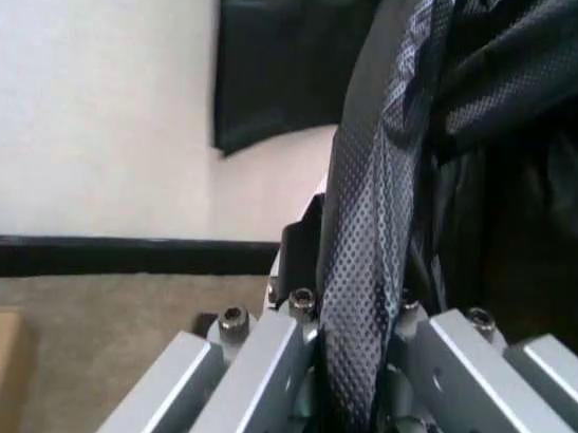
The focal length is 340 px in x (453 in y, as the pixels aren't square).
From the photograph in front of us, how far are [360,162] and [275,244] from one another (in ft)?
1.424

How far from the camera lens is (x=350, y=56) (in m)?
0.365

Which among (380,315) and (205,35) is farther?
(205,35)

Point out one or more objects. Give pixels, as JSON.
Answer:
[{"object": "film", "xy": [373, 226]}]

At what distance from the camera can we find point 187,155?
404 mm

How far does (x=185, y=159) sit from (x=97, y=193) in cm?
10.6

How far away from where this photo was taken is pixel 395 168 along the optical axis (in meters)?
0.088

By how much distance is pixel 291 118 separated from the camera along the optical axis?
14.37 inches

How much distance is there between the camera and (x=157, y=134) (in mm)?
381

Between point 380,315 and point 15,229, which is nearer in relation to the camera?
point 380,315

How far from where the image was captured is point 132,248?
45.8 centimetres

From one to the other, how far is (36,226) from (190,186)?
182mm

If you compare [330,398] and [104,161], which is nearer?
[330,398]

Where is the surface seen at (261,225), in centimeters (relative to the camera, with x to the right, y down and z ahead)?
(-3.8, 1.0, 49.1)

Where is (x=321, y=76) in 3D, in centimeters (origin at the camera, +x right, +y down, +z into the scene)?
(3.5, -11.1, 35.9)

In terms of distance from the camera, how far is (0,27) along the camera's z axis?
0.298 metres

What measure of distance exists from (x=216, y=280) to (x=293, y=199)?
0.487 feet

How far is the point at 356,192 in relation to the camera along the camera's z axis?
0.087 m
